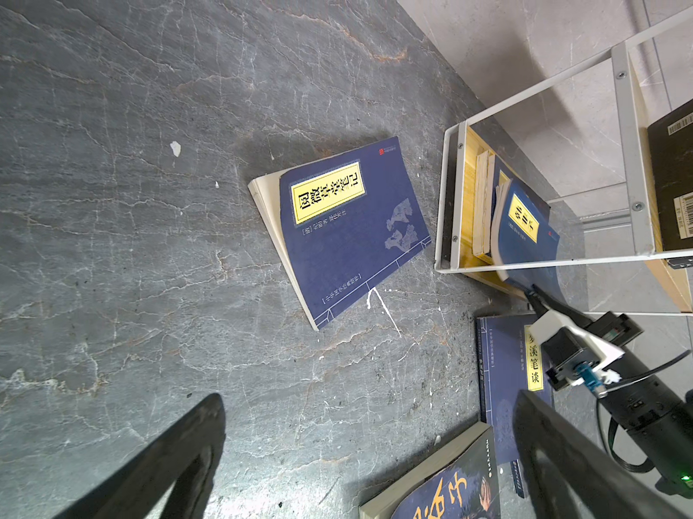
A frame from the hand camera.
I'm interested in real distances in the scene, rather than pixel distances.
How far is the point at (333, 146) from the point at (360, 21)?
166 mm
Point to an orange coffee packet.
not in this picture
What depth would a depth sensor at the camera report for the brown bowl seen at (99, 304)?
brown bowl not found
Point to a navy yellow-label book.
(351, 234)
